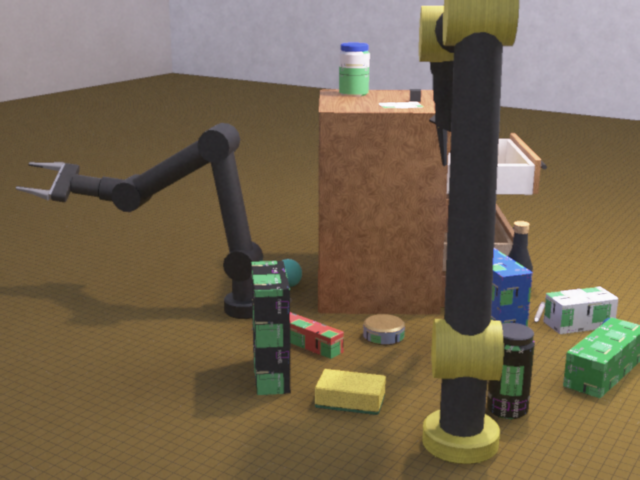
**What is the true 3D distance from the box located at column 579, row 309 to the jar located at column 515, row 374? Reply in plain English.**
The distance is about 0.42 m.

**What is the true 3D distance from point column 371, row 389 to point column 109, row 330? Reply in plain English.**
The distance is about 0.63 m.

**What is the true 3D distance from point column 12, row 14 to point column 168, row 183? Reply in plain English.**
The distance is about 3.04 m.

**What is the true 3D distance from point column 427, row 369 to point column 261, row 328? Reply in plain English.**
The distance is about 0.35 m.

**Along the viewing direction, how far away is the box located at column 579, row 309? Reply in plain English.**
It's 1.81 m away.

